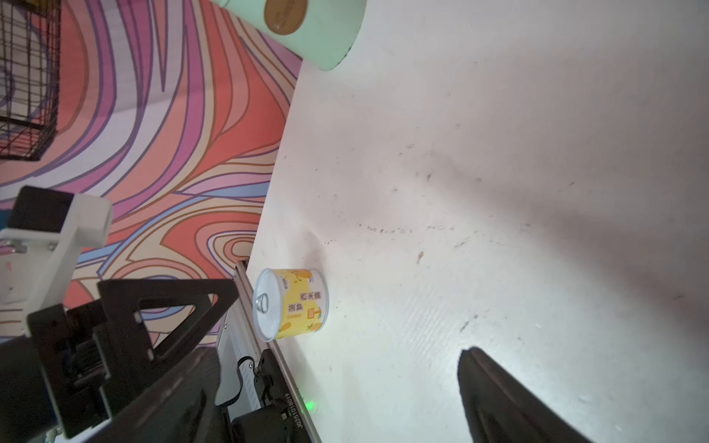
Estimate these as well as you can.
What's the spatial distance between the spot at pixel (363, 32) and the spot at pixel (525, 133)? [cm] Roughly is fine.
23
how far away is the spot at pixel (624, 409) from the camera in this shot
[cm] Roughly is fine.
12
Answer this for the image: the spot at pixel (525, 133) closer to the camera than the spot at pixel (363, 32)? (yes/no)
yes
